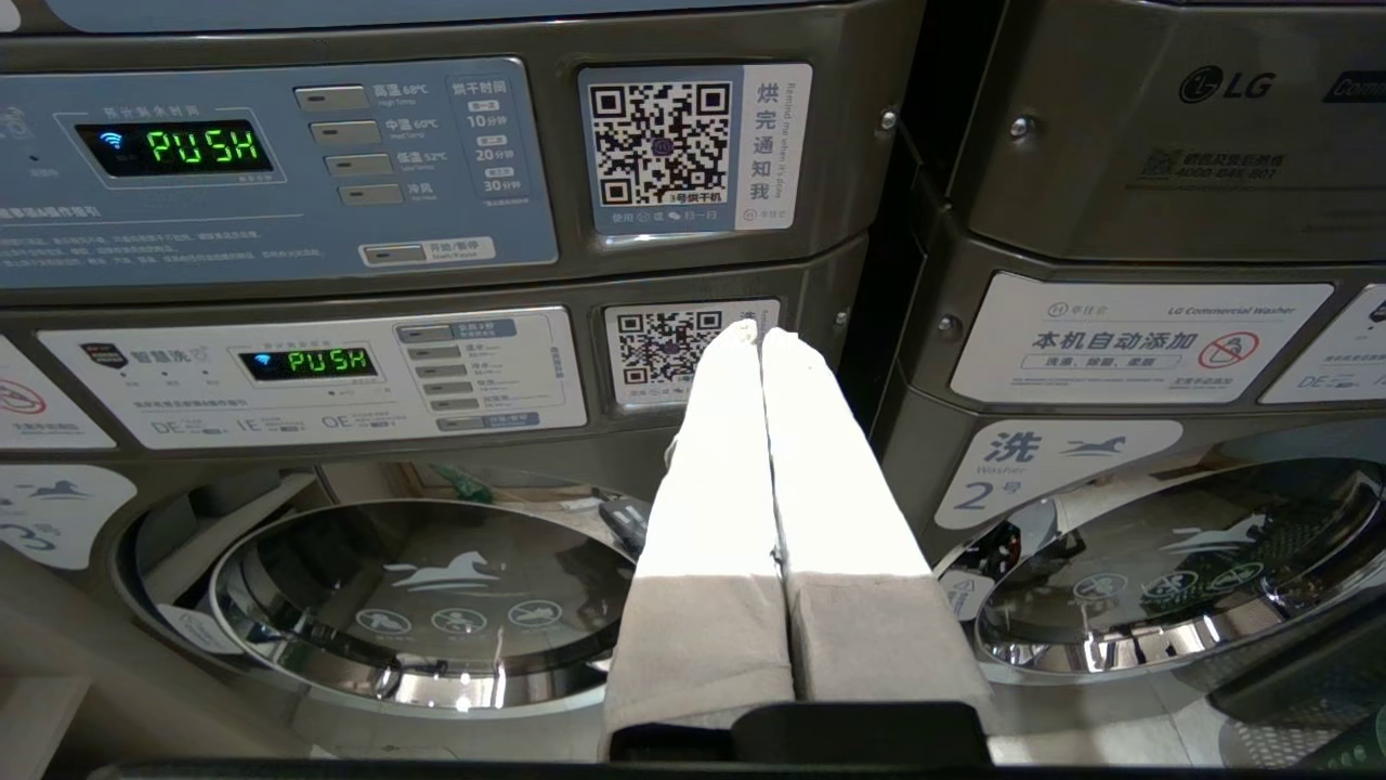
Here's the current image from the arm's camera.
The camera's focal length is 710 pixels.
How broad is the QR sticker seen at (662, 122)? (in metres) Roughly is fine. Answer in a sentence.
A grasp on the QR sticker seen at (662, 122) requires a jaw opening of about 0.06 m.
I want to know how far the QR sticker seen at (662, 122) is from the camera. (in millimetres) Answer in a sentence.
The distance from the camera to the QR sticker seen at (662, 122) is 312 mm.
